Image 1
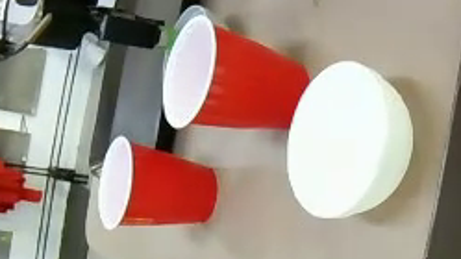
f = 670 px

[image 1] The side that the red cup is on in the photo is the left.
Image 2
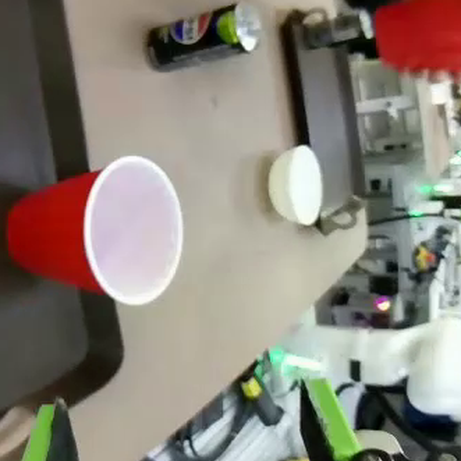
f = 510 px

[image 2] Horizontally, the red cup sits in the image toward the left.
